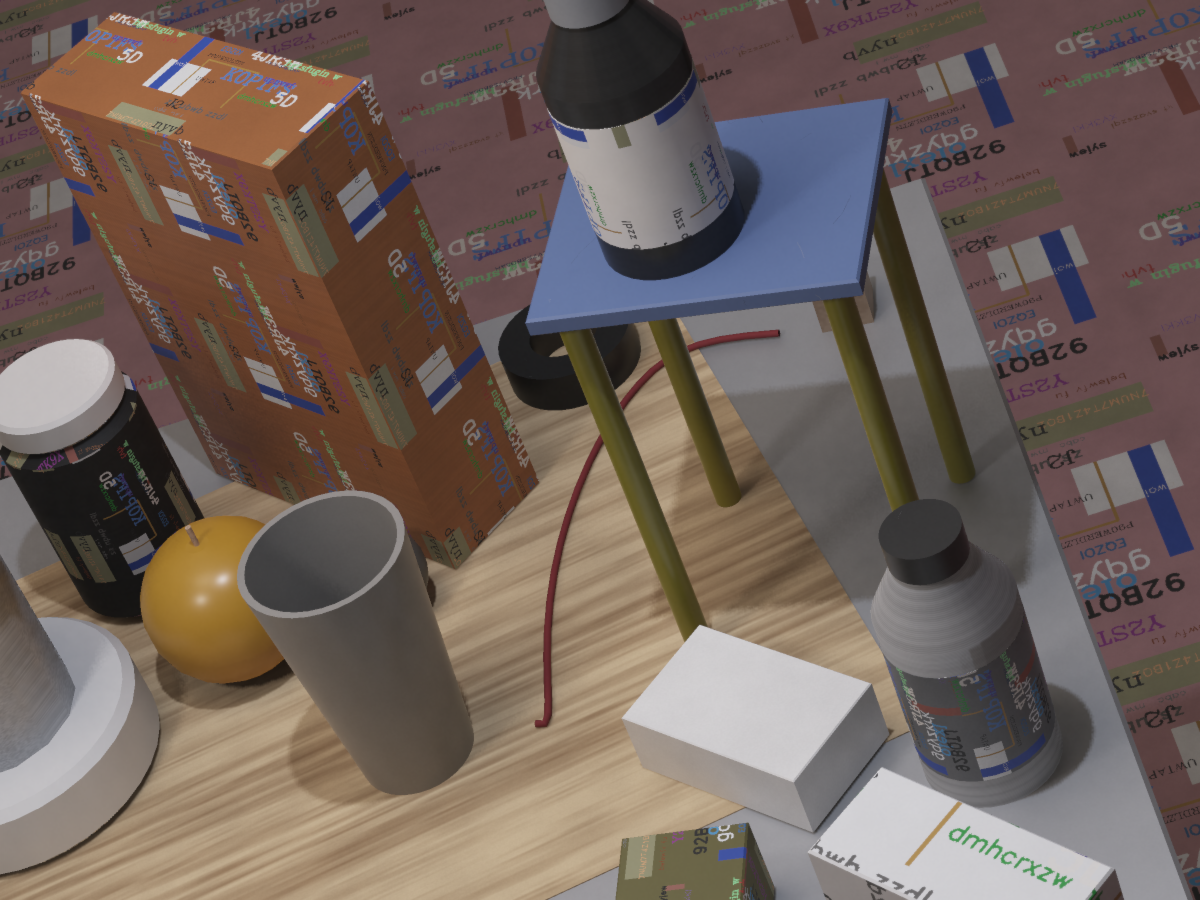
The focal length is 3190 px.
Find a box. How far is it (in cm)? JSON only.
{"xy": [284, 276], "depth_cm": 128.0}
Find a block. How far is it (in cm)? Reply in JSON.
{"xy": [756, 727], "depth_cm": 120.3}
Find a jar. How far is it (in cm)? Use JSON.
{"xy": [92, 468], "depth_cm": 134.4}
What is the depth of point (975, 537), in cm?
128.7
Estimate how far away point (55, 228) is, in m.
2.934
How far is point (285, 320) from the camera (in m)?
1.307
